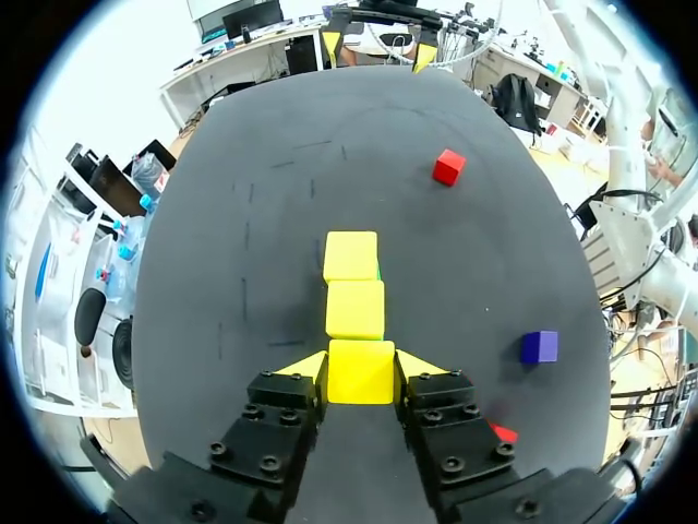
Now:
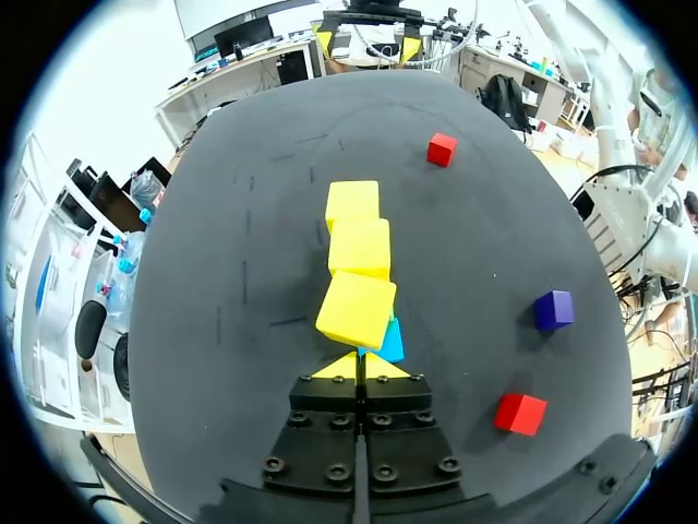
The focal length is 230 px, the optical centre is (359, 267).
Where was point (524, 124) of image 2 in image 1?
[534, 126]
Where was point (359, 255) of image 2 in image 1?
[354, 321]
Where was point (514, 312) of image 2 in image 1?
[500, 346]
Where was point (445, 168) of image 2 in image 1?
[450, 188]
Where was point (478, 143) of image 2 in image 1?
[486, 159]
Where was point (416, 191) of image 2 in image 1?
[417, 214]
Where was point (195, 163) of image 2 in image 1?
[195, 163]
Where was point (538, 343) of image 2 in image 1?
[520, 375]
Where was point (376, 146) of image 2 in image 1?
[381, 159]
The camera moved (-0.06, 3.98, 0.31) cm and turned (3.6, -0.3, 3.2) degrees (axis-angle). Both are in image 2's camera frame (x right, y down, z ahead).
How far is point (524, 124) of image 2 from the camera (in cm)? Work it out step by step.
In image 1: (534, 126)
Lens distortion: too large to triangulate
Estimated depth ≈ 120.1 cm
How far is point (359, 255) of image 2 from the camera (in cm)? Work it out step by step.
In image 1: (354, 321)
Lens distortion: small
Without the rotation = (354, 321) rotated by (-3.6, 0.3, -3.2) degrees = (359, 337)
Shift in y = 337 − 255 = 82 px
Pixels from centre = 337 − 267 = 70 px
Depth = (focal length × move down − pixels from centre × move ahead) ÷ shift = (230 × 3.98 − 70 × 0.31) ÷ 82 = (915.4 − 21.7) ÷ 82 = 893.7 ÷ 82 = 10.9 cm
